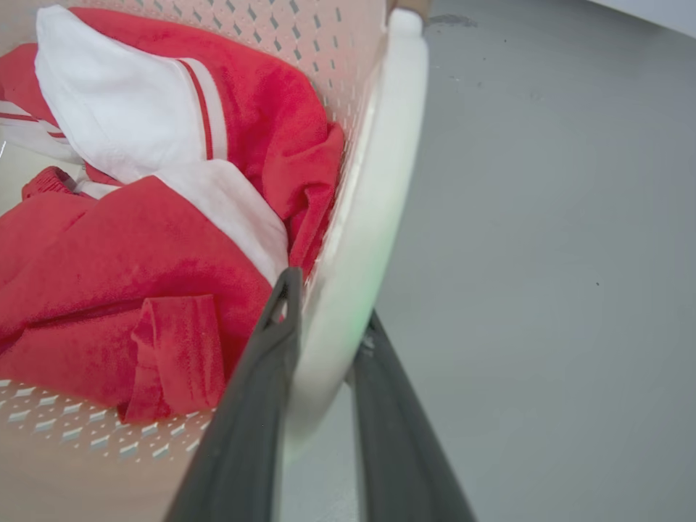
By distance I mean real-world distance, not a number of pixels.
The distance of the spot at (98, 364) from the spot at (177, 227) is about 6.9 cm.
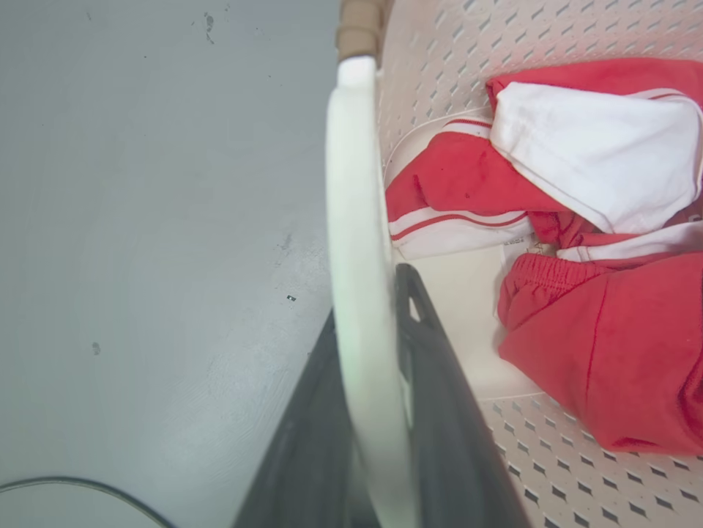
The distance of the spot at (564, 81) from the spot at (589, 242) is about 10.4 cm.
